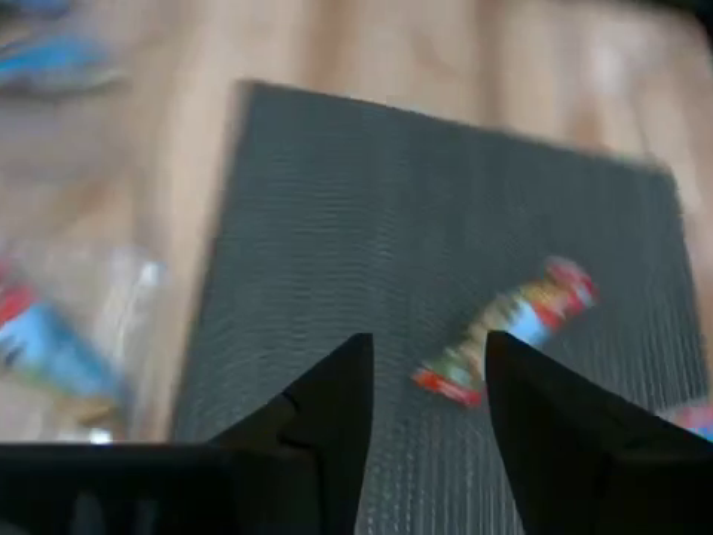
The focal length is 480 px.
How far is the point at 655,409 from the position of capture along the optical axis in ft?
1.032

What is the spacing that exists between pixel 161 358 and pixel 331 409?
227mm

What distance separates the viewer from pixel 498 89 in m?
0.385

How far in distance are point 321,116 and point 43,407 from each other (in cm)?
24.1

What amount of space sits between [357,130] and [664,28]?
355mm

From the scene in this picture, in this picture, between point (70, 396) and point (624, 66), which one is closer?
point (70, 396)

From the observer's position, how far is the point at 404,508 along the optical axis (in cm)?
26.6

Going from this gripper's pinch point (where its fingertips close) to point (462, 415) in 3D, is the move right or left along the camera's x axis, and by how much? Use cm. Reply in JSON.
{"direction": "right", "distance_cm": 4.7}

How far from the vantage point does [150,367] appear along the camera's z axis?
10.53 inches

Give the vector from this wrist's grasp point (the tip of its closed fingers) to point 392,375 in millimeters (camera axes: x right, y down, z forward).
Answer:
(5, 45, 182)

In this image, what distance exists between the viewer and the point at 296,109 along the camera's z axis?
1.120 feet

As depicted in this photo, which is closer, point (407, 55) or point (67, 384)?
point (67, 384)

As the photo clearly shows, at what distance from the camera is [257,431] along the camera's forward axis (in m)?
0.064

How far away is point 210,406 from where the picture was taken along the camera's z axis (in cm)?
26.6

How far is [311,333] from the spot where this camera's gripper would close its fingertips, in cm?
18.8

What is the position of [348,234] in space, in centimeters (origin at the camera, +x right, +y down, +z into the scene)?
(-0.5, -2.2, 31.7)

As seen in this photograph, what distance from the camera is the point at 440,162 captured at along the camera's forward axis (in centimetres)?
35.0

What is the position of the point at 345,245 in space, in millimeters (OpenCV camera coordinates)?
(-7, -14, 313)

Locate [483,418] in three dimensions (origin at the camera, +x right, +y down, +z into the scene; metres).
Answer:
(0.079, 0.093, 0.291)

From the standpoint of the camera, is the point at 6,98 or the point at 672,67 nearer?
the point at 6,98

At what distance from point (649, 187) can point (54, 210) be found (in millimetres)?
429

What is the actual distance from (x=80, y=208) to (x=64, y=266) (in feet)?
0.119

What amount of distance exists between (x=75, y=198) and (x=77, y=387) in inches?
4.55

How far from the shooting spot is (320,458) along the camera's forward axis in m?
0.059

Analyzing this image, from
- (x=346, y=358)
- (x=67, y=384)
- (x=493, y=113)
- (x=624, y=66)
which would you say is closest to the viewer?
(x=346, y=358)

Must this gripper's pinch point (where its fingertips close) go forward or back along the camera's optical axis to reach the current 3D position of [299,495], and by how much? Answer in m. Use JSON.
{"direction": "back", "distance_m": 0.058}

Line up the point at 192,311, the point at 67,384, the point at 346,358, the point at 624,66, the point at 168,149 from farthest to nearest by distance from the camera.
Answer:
1. the point at 624,66
2. the point at 168,149
3. the point at 192,311
4. the point at 67,384
5. the point at 346,358
